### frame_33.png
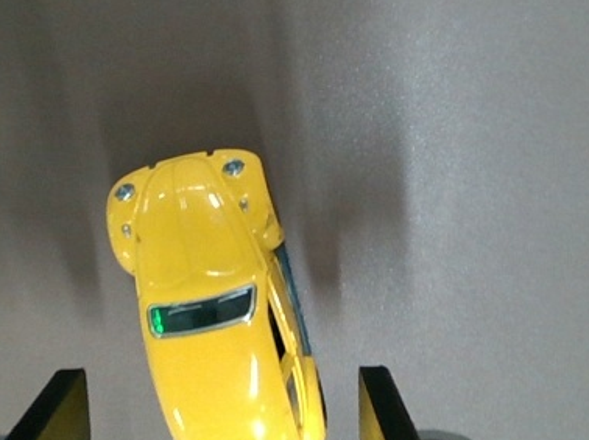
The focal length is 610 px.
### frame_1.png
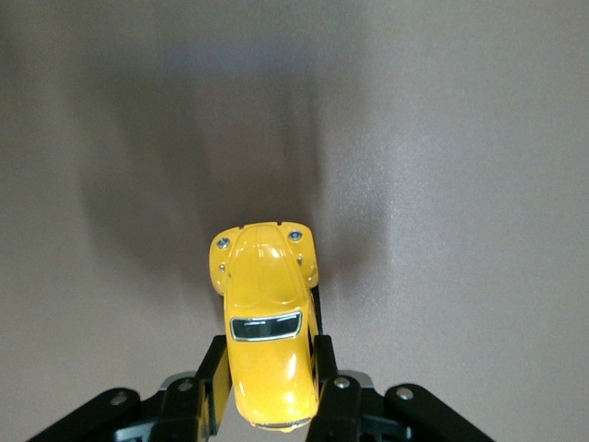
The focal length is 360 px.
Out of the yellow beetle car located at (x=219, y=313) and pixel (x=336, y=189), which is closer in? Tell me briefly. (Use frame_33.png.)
the yellow beetle car located at (x=219, y=313)
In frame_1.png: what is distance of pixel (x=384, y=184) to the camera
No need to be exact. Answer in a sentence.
It's roughly 159 millimetres from the lens.
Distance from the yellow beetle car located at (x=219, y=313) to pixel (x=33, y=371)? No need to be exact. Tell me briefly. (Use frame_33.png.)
approx 90 millimetres
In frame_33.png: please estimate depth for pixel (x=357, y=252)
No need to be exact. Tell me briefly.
Somewhere near 187 millimetres.
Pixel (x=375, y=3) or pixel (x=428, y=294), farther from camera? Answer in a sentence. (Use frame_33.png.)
Pixel (x=428, y=294), it's more distant.
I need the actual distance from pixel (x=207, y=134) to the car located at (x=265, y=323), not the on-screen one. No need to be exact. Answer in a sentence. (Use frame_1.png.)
My estimate is 84 millimetres.
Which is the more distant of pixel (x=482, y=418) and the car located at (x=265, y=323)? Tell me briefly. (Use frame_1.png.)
Pixel (x=482, y=418), I'd say.
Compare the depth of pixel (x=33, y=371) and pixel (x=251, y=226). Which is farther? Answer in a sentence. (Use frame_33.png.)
I think pixel (x=33, y=371).
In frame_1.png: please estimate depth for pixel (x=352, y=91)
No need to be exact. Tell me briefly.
Roughly 149 millimetres from the viewpoint.
